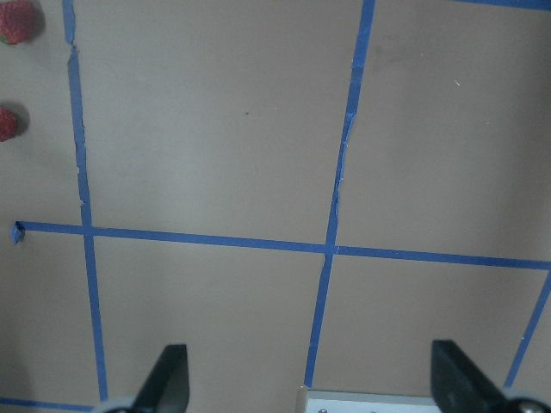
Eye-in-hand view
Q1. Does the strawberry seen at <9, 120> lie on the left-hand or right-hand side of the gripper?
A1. left

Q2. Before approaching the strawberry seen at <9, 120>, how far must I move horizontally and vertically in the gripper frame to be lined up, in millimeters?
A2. left 245 and up 114

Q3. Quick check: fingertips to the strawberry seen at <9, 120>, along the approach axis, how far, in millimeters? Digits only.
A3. 193

